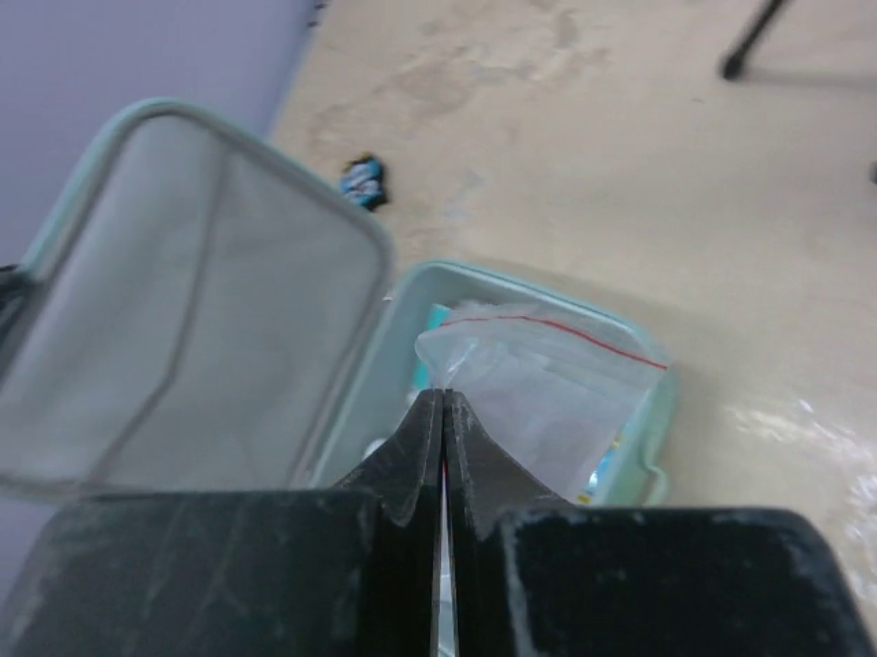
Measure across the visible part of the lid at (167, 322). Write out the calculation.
Real span ~ 21.9 cm
Endpoints: (26, 264), (338, 394)
Apparent span = sqrt((338 - 26)**2 + (394 - 264)**2) = 338 px
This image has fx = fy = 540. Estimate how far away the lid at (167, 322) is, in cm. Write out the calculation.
Distance from the camera = focal length * real span / apparent span = 540 * 21.9 / 338 = 35.0 cm
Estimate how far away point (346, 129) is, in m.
0.660
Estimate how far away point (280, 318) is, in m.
0.383
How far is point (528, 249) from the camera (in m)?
0.489
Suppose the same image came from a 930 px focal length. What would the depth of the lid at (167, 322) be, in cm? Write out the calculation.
Distance from the camera = focal length * real span / apparent span = 930 * 21.9 / 338 = 60.3 cm
